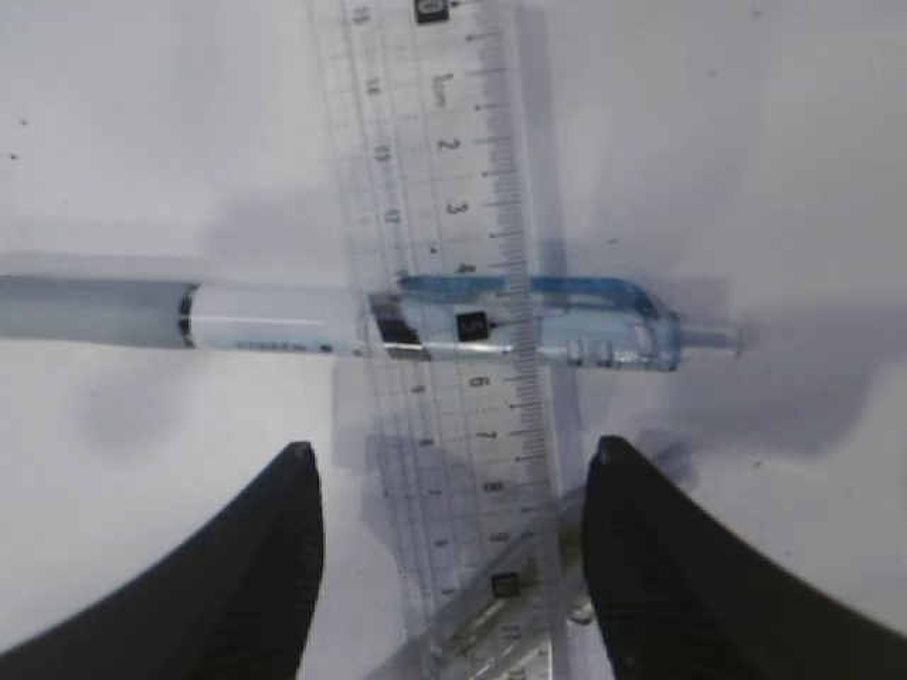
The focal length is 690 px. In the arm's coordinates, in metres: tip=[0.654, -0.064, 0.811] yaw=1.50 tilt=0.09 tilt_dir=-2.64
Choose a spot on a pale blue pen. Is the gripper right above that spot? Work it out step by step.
Pale blue pen: pixel (600, 322)
Where the gripper would land: (450, 429)
Offset right in the image ~ 0.025 m
Offset up in the image ~ 0.023 m
Image right, in the arm's axes = (cos(yaw), sin(yaw)) = (cos(1.50), sin(1.50)) = (0.071, 0.997)
Image up, in the arm's axes = (-sin(yaw), cos(yaw)) = (-0.997, 0.071)
Move = offset right * image right + offset up * image up = 0.025 * (0.071, 0.997) + 0.023 * (-0.997, 0.071) = (-0.021, 0.027) m
Goal = tip + move = (0.654, -0.064) + (-0.021, 0.027) = (0.633, -0.037) m
Distance to move = sqrt((-0.021)**2 + 0.027**2) = 0.034 m
Lined up (within 0.02 m)? 0.034 >= 0.02, so no
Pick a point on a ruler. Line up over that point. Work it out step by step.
Ruler: pixel (420, 74)
Where the gripper would land: (450, 429)
Offset right in the image ~ -0.005 m
Offset up in the image ~ 0.063 m
Image right, in the arm's axes = (cos(yaw), sin(yaw)) = (cos(1.50), sin(1.50)) = (0.071, 0.997)
Image up, in the arm's axes = (-sin(yaw), cos(yaw)) = (-0.997, 0.071)
Move = offset right * image right + offset up * image up = -0.005 * (0.071, 0.997) + 0.063 * (-0.997, 0.071) = (-0.063, -0.001) m
Goal = tip + move = (0.654, -0.064) + (-0.063, -0.001) = (0.591, -0.065) m
Distance to move = sqrt((-0.063)**2 + (-0.001)**2) = 0.063 m
Lined up already (within 0.02 m)? 0.063 >= 0.02, so no
